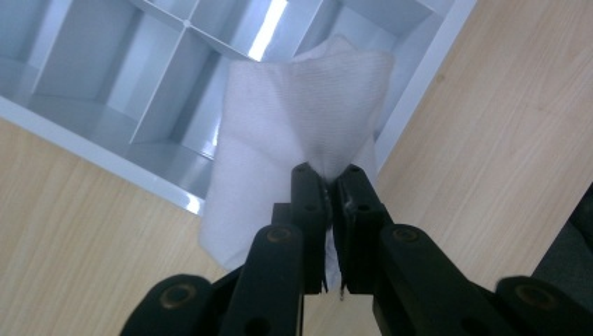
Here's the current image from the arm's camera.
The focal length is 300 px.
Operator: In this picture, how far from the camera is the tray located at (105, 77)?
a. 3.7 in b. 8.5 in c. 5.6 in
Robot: b.
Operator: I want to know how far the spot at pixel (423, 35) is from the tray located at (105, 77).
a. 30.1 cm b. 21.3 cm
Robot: b.
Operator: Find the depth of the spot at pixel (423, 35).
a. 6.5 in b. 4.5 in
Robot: a.
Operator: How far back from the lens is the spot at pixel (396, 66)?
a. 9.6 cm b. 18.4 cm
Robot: b.
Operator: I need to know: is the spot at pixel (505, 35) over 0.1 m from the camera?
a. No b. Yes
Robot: b.
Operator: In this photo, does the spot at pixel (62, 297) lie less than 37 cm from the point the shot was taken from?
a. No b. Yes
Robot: b.
